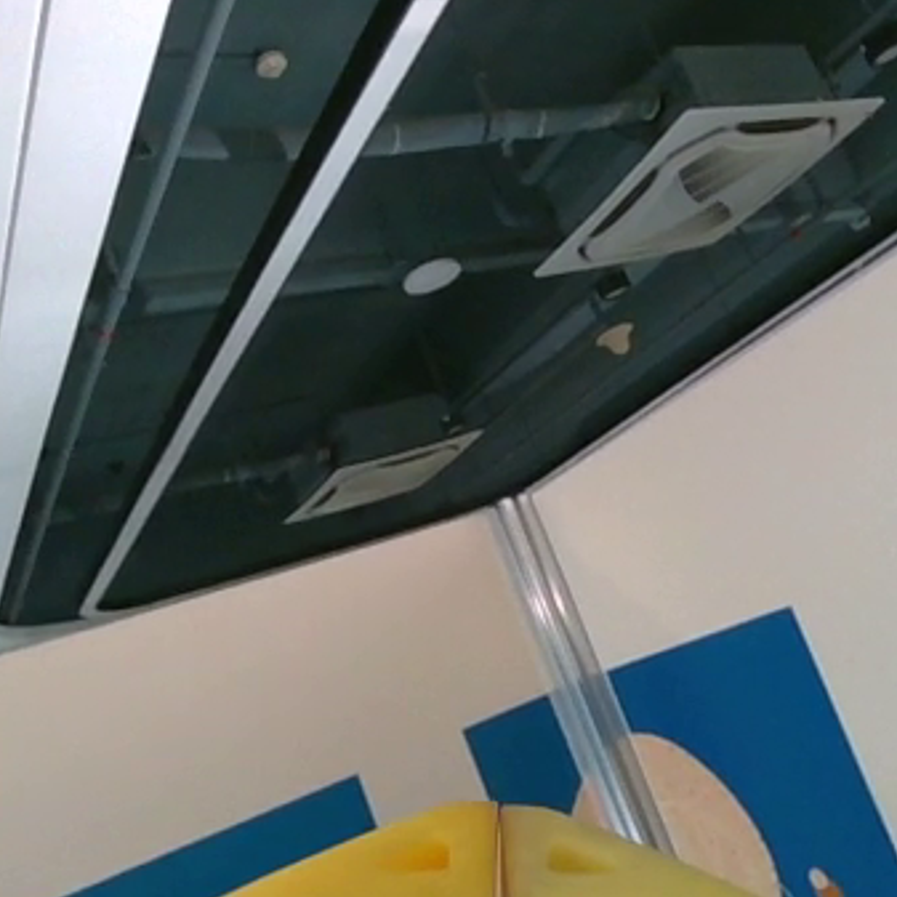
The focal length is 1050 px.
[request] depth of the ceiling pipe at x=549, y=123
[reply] approximately 330.2 centimetres
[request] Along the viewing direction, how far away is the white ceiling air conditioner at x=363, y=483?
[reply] approximately 528.3 centimetres
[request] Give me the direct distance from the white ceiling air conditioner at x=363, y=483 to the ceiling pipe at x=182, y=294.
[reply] approximately 220.5 centimetres
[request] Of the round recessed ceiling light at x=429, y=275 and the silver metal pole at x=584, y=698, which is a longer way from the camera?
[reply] the round recessed ceiling light
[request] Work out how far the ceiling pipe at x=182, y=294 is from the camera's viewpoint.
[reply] approximately 317.6 centimetres
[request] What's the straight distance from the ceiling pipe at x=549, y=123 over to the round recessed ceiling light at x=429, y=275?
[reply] approximately 87.5 centimetres
